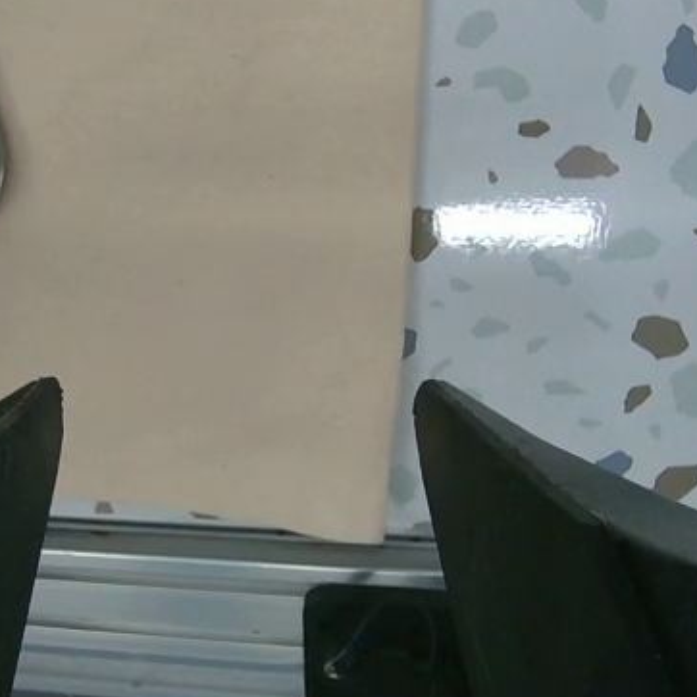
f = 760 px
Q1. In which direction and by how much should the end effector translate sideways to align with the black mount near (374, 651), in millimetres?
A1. Right by 60 millimetres

